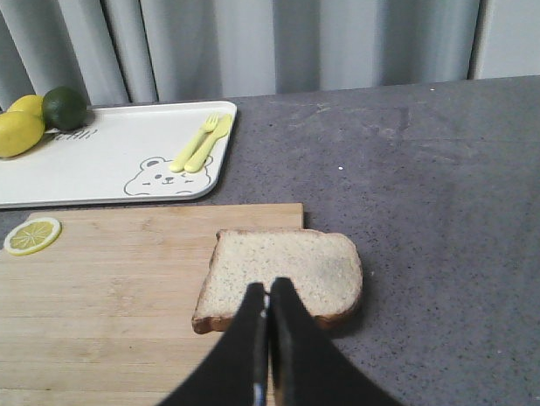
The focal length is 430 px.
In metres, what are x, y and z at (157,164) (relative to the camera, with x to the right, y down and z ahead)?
(-0.156, -0.053, 0.597)

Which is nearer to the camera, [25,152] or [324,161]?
[324,161]

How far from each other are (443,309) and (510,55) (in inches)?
20.36

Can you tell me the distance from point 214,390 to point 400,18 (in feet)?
2.504

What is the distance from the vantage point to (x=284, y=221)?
454mm

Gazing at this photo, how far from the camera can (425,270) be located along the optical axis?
403mm

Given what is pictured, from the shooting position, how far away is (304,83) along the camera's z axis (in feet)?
2.587

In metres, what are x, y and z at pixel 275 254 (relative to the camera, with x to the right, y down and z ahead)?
(0.005, 0.047, 0.394)

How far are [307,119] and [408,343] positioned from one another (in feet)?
1.340

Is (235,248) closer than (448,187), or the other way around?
(235,248)

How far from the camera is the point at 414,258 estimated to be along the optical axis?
0.417 metres

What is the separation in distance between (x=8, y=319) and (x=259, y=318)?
377 millimetres

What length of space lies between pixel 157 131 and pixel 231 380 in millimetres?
649

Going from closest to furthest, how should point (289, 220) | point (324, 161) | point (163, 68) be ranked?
point (289, 220) → point (324, 161) → point (163, 68)

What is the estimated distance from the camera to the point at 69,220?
0.493 meters

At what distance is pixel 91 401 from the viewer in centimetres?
31.8

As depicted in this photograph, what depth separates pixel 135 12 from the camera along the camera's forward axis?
2.290ft

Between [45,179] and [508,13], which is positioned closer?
[45,179]

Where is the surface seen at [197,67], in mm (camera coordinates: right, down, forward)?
(-135, -250, 792)

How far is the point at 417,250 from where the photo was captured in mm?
425

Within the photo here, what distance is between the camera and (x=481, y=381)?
317 millimetres

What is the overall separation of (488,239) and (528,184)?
4.44 inches

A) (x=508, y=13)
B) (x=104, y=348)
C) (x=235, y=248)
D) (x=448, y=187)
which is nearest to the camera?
(x=104, y=348)
